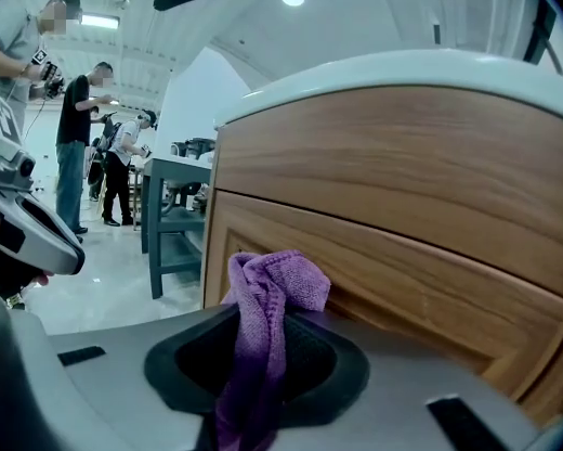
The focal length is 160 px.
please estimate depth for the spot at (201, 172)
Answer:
76.6 cm
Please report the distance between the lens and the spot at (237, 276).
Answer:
10.0 cm
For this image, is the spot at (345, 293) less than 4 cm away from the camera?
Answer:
no
